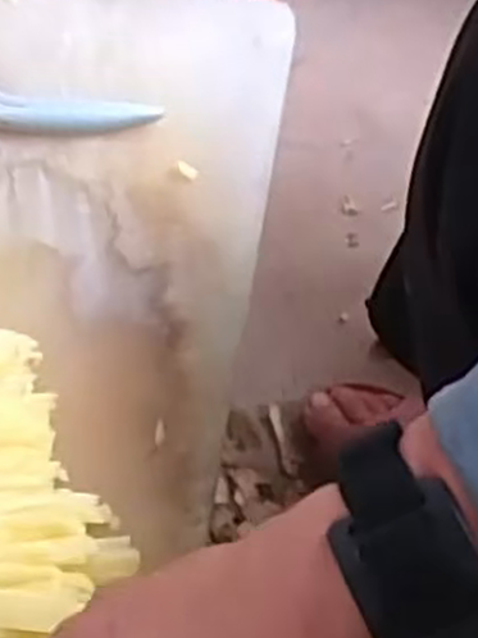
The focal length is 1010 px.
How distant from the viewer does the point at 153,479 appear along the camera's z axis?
455mm

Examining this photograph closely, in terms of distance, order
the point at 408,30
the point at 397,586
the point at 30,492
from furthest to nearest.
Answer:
the point at 408,30, the point at 30,492, the point at 397,586

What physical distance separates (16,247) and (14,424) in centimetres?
11.7

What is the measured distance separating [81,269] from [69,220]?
31 millimetres

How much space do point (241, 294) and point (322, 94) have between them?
486 mm

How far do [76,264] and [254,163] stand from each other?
0.372ft

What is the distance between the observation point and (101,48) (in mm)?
593

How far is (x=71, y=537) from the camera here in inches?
16.59

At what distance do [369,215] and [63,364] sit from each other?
1.486ft

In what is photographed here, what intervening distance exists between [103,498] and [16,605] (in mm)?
66

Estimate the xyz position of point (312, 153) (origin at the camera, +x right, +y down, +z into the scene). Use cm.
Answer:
(6.4, -14.3, 92.4)

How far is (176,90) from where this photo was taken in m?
0.58

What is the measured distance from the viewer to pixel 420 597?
0.27m

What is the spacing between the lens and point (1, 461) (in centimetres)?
43.5

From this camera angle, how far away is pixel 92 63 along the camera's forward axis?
58.7cm

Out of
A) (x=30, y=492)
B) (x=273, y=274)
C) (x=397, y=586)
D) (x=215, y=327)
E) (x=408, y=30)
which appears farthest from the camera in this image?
(x=408, y=30)

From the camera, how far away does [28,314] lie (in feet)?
1.67

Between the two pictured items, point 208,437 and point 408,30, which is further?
point 408,30

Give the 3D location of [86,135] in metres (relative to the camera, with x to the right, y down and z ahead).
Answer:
(-0.082, -0.097, 0.566)

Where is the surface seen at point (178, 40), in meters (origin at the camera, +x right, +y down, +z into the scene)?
(-0.034, -0.154, 0.600)

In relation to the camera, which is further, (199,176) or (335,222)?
(335,222)

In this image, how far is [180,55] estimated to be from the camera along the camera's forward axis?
0.60 metres

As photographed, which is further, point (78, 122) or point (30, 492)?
point (78, 122)
